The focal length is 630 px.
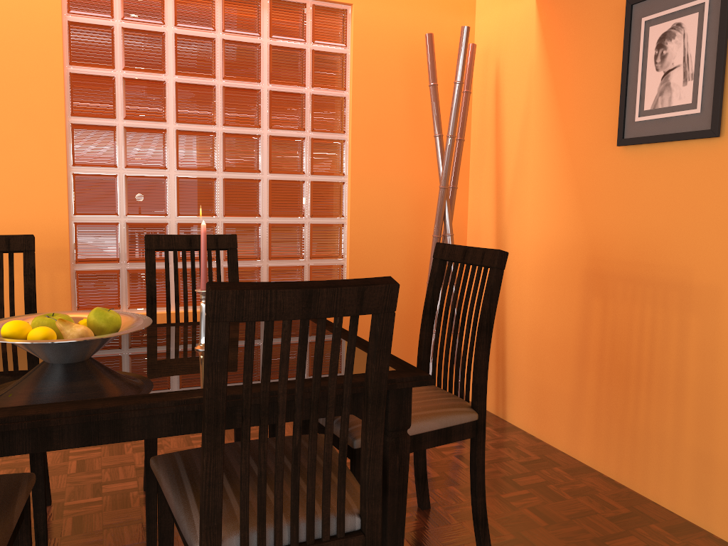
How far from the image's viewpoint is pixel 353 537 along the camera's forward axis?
102 cm

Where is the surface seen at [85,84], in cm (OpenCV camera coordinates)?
(-99, -67, 225)

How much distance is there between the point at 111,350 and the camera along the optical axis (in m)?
1.39

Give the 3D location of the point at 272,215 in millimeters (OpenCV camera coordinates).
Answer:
(-372, -236, 2566)

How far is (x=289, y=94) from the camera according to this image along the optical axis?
2540mm

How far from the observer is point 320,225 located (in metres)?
2.65

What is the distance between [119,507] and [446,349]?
3.52 ft

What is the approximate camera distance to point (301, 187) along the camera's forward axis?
260cm

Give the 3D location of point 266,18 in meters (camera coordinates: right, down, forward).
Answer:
(-0.38, -1.00, 2.48)

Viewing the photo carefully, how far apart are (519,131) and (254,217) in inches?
44.1

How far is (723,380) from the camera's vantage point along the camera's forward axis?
5.70ft

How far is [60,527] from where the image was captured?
175 cm

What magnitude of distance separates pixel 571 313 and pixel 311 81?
137 cm

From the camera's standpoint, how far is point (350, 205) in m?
2.68

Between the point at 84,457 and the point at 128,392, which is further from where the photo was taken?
the point at 84,457

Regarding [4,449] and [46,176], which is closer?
[4,449]

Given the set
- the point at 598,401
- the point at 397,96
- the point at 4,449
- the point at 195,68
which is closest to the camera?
the point at 4,449

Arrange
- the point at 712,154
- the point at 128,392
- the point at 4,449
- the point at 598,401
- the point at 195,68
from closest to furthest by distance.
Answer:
1. the point at 4,449
2. the point at 128,392
3. the point at 712,154
4. the point at 598,401
5. the point at 195,68

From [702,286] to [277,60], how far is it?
5.68ft

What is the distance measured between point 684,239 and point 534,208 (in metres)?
0.70

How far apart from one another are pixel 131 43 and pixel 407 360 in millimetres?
1716

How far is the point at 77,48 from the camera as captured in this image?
87.8 inches

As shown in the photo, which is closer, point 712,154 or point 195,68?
point 712,154
